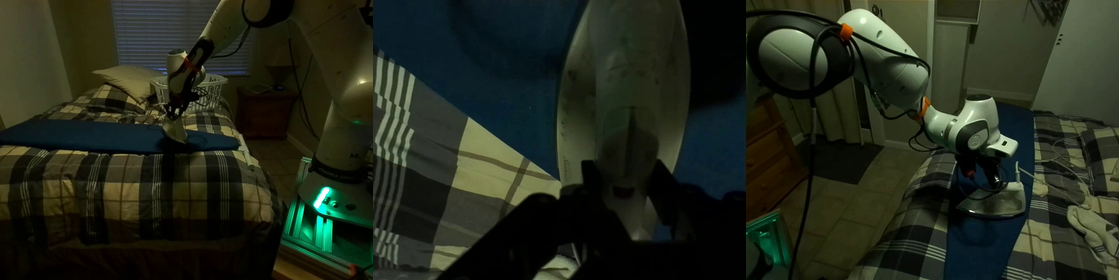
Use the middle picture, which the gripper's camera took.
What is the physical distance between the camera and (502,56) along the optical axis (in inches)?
10.03

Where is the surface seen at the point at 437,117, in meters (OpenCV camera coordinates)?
(-0.133, -0.024, 0.318)

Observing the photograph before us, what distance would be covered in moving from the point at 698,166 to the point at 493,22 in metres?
0.243

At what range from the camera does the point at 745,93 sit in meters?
0.242

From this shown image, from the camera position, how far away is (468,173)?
369mm

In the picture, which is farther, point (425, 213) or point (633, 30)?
point (425, 213)

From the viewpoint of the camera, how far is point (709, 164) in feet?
0.956

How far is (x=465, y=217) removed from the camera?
41.6 cm

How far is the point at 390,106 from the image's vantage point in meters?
0.321

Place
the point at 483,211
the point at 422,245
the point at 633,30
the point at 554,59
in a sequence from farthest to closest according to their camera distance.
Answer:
the point at 422,245
the point at 483,211
the point at 554,59
the point at 633,30

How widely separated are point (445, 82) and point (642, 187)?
22.0 cm

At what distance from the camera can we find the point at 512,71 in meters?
0.262

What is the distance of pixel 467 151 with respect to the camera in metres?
0.343

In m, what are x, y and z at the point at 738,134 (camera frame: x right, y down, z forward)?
(0.171, -0.005, 0.266)

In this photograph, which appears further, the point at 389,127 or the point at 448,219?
the point at 448,219

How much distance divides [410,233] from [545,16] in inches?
15.07

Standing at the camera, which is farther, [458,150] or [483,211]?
[483,211]

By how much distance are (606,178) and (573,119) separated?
0.078m

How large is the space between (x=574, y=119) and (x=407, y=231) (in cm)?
36.2

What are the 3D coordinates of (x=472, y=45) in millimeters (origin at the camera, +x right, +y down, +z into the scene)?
(-76, -82, 254)

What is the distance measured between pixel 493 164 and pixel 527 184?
5.3 centimetres

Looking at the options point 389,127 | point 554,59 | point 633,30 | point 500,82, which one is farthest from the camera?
point 389,127

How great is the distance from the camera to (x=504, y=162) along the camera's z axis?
35.0 cm
